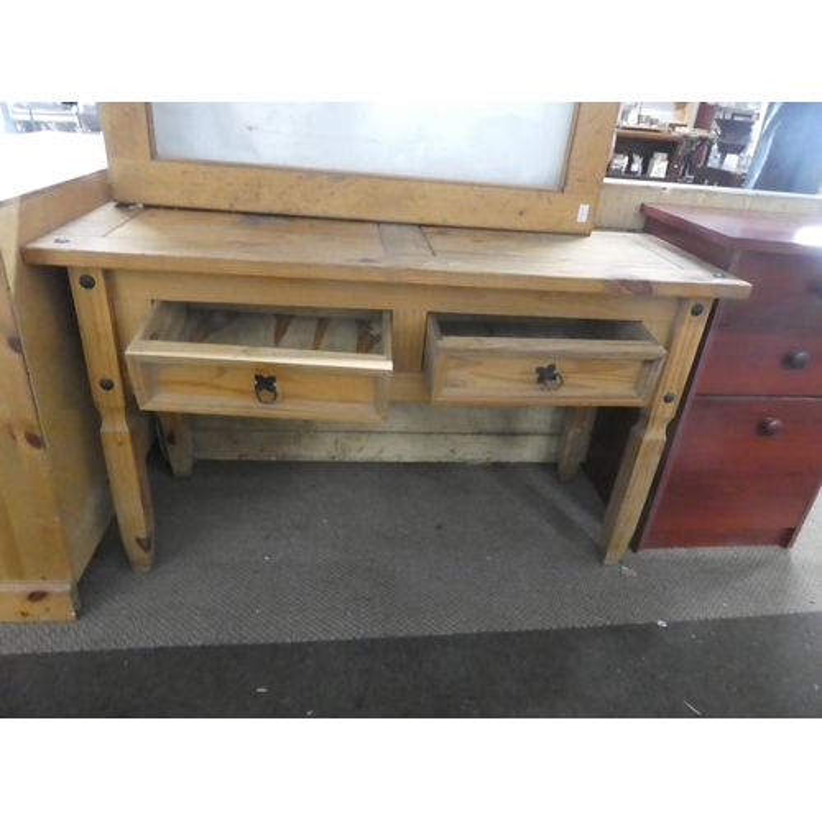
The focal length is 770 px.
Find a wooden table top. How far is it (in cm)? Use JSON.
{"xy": [378, 253], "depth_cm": 138.6}
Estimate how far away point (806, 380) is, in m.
1.604
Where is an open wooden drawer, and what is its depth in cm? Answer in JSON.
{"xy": [263, 362], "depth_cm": 129.1}
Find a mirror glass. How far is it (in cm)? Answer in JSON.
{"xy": [375, 138], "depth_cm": 160.6}
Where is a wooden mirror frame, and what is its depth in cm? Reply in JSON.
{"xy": [355, 186], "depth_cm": 159.1}
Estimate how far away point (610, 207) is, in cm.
179.0
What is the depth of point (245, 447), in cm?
201.1
